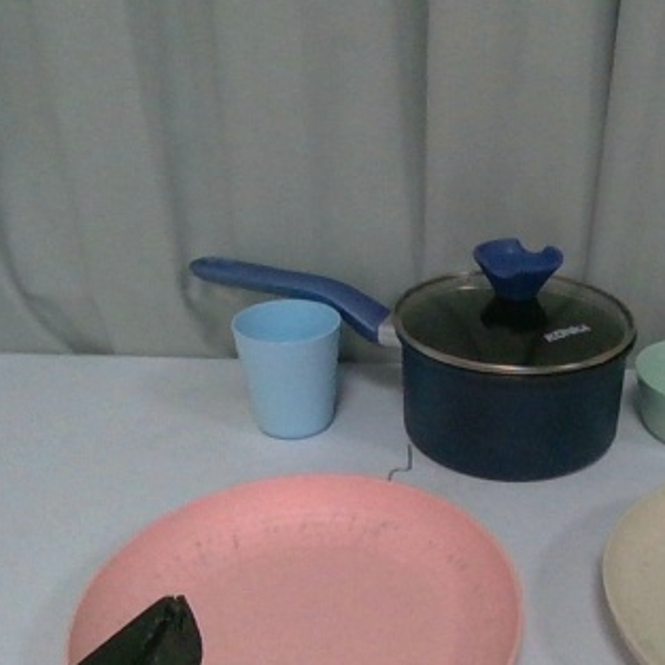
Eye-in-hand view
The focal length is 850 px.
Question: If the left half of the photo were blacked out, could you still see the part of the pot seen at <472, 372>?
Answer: Yes.

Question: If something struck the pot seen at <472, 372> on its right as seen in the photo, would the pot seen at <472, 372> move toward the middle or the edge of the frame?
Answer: The middle.

